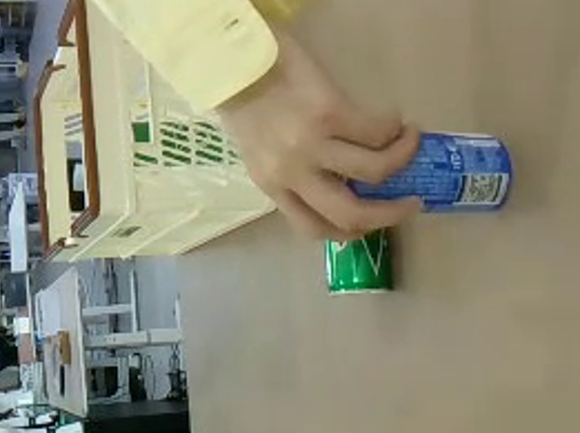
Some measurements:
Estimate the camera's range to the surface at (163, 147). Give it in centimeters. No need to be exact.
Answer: 81 centimeters
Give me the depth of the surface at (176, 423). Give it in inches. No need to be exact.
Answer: 123 inches
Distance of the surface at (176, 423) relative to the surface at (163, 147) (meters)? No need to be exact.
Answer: 2.51 meters
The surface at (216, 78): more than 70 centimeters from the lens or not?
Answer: no
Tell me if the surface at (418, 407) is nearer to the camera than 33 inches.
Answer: yes
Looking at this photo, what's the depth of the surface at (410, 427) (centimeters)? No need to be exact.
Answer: 64 centimeters
